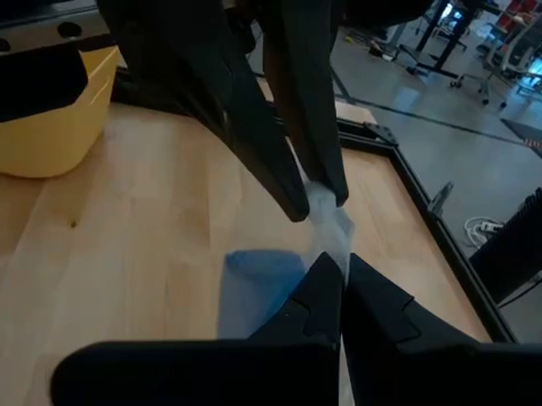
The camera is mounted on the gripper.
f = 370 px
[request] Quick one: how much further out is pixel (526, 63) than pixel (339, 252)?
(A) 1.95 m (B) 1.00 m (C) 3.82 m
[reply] C
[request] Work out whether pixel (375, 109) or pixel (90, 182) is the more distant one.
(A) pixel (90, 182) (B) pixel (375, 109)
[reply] B
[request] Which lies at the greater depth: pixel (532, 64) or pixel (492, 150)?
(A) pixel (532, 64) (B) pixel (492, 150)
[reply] A
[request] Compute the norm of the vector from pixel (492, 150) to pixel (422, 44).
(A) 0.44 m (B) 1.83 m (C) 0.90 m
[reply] B
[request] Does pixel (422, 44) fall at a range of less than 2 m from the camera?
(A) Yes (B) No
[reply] B
